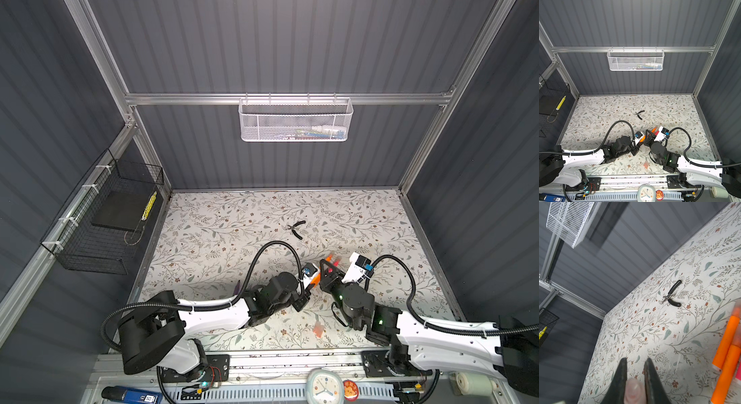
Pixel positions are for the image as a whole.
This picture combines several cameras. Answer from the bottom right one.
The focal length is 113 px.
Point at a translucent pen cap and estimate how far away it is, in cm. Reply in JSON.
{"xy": [634, 392], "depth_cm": 6.2}
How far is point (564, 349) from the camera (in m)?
0.655
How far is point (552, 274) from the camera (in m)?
0.722
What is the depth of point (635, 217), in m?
0.483
